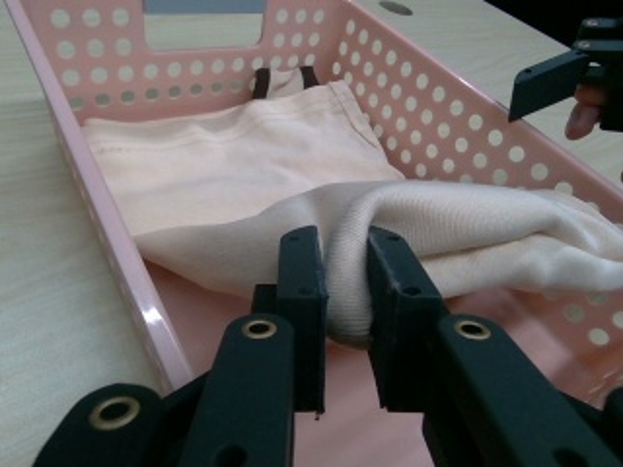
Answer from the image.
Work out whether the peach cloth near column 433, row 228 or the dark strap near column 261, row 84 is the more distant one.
The dark strap.
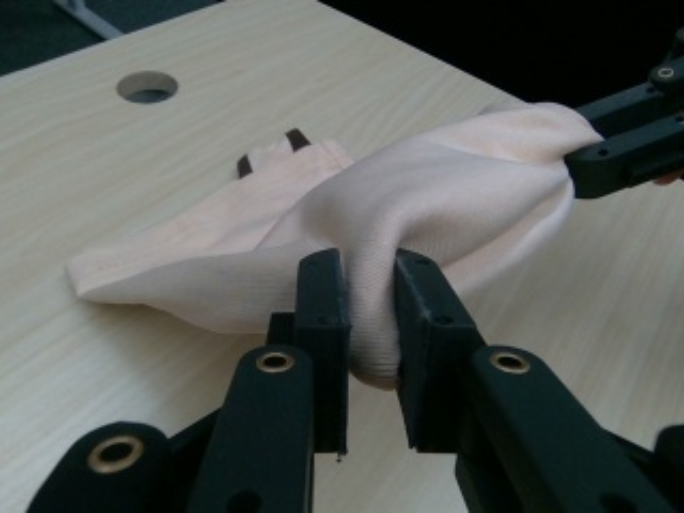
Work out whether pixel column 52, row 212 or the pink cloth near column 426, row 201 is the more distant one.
Pixel column 52, row 212.
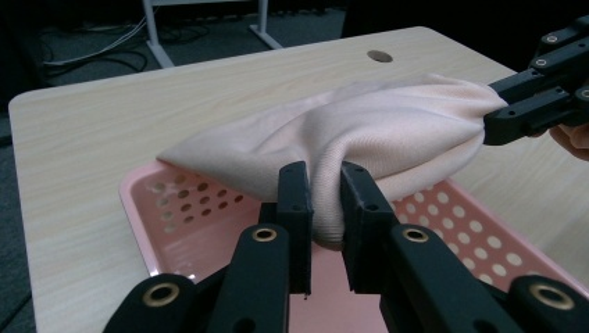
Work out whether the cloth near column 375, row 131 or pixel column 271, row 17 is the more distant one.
Pixel column 271, row 17.
